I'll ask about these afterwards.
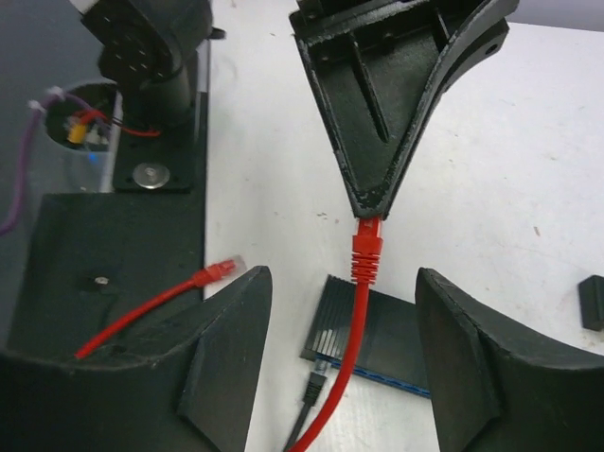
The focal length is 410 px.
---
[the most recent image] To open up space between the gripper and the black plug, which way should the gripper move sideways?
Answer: left
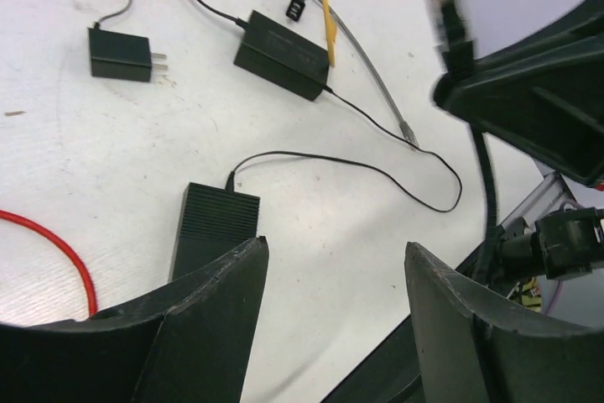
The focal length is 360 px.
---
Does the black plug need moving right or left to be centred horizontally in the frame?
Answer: right
